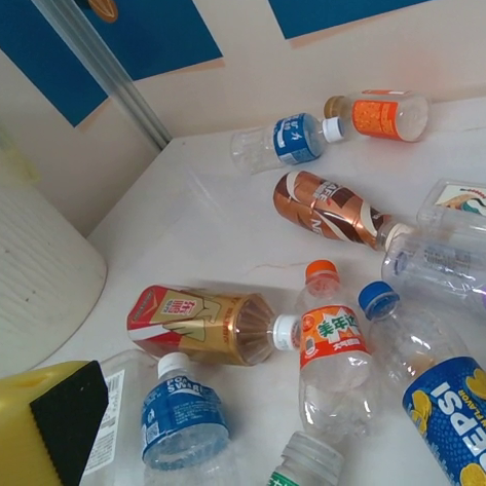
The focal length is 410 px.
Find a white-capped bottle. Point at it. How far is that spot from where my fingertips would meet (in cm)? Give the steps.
Where the fingertips would meet: pixel (302, 383), depth ≈ 9.4 cm
White-capped bottle: pixel (300, 137), depth ≈ 52.9 cm
Forward = object depth − fingertip depth = 52.9 − 9.4 = 43.5 cm
Right of the fingertips ≈ 0.3 cm
Down from the fingertips ≈ -16.8 cm
Straight-line distance = √(forward² + right² + down²) = √(43.5² + 0.3² + (-16.8)²) = 46.6 cm
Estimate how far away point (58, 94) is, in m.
0.711
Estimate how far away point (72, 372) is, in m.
0.084
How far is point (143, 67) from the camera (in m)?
0.743
